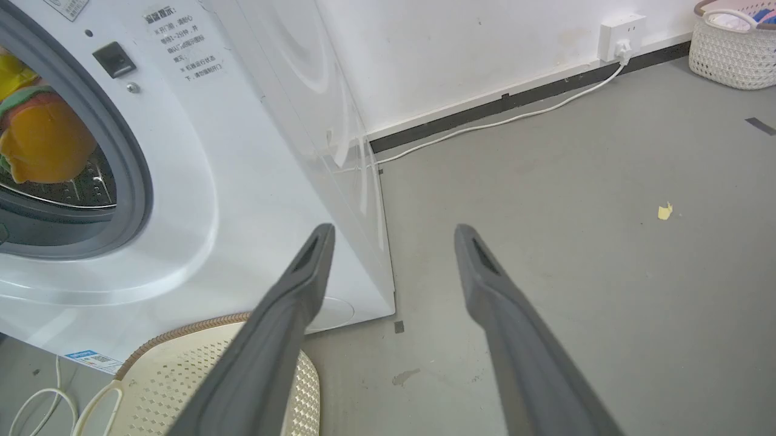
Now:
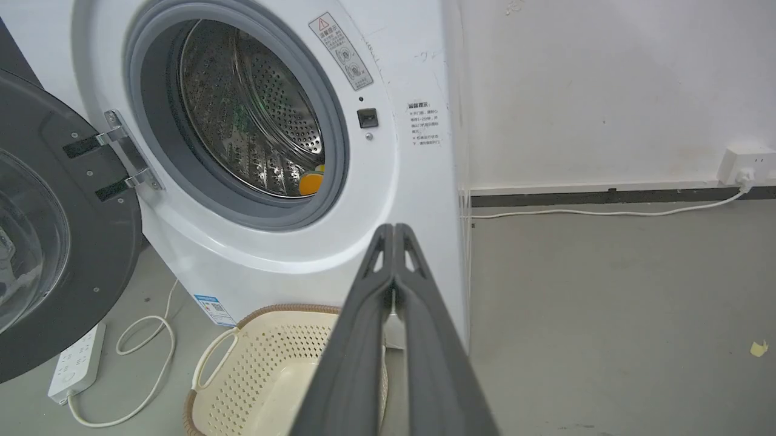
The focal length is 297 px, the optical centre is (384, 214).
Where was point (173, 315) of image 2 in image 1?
[68, 381]
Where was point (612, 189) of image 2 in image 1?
[505, 94]
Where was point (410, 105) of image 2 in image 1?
[148, 19]
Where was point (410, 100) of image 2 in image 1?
[144, 10]
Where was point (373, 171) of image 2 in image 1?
[169, 136]
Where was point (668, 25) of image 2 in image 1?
out of view
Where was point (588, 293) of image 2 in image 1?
[503, 207]
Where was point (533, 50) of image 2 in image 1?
out of view
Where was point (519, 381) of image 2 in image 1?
[453, 319]
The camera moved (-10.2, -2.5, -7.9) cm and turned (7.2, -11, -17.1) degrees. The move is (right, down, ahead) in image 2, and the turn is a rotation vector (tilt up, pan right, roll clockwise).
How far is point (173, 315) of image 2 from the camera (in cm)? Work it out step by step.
Same point in image 1: (68, 381)
Lens distortion: too large to triangulate
Depth by eye ~ 84.1 cm
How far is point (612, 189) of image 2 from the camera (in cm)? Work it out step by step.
Same point in image 1: (505, 94)
Lens distortion: small
Corrected for the turn = (505, 94) rotated by (-7.2, 11, 17.1) degrees = (600, 176)
Parallax in y = 176 - 189 = -13 px
Pixels from centre = 176 - 214 = -38 px
Depth = (focal length * move down - pixels from centre * move ahead) / parallax = (297 * (-2.5) - (-38) * (-7.9)) / (-13) = (-742.5 - 300.2) / (-13) = -1042.7 / (-13) = 80.2 cm
